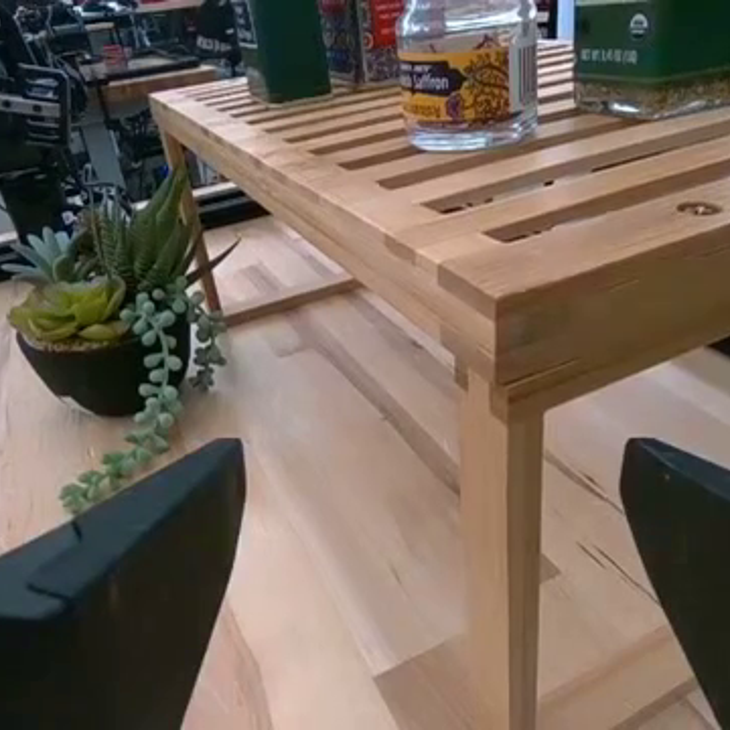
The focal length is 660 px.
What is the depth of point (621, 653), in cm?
23.0
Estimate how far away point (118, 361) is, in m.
0.368
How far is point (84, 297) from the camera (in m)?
0.369
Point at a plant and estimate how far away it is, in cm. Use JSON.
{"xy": [65, 313], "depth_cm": 36.2}
